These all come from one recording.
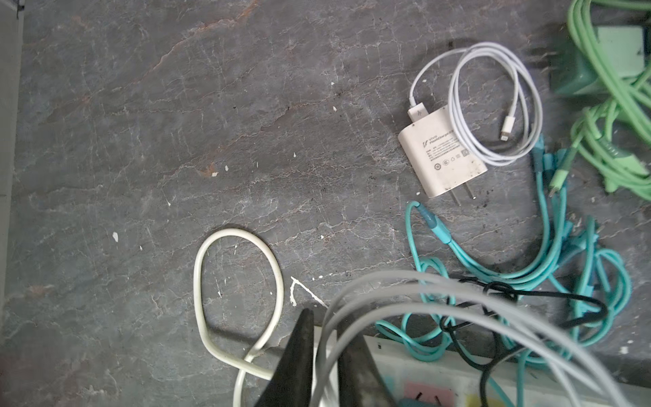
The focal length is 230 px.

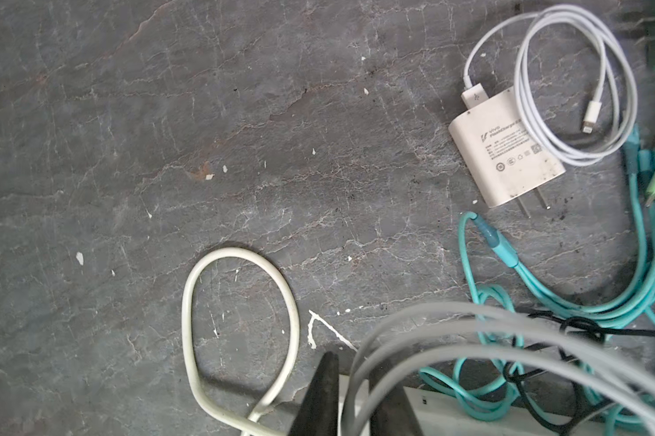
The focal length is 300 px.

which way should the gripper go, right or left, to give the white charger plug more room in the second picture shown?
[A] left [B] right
A
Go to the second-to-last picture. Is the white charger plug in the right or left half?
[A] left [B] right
B
